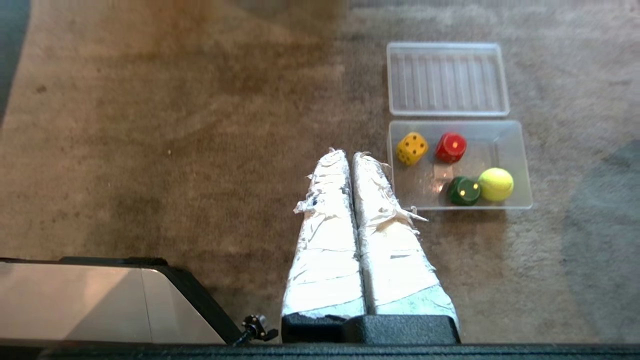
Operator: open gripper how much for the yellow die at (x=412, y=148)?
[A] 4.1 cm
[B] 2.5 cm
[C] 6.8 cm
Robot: C
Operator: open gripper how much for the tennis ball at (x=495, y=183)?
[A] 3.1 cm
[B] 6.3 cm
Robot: B
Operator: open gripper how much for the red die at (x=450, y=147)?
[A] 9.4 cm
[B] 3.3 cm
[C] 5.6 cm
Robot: C
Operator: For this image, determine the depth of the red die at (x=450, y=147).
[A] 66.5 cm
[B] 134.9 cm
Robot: A
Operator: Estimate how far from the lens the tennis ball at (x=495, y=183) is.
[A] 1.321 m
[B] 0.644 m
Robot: B
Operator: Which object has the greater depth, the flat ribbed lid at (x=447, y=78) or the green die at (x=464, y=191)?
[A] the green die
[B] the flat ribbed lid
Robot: B
